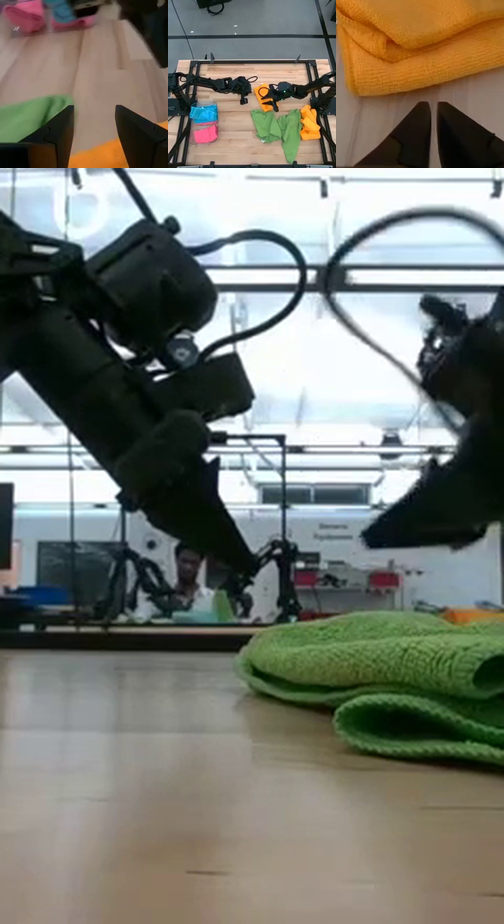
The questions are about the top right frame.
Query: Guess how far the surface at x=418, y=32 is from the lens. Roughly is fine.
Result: Roughly 17 cm.
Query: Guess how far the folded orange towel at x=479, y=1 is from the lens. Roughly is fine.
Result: Roughly 17 cm.
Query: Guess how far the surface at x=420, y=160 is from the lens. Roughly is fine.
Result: Roughly 6 cm.
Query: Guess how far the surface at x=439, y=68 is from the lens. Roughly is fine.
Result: Roughly 17 cm.
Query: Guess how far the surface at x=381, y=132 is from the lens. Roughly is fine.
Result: Roughly 18 cm.
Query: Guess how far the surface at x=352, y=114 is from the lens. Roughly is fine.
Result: Roughly 18 cm.
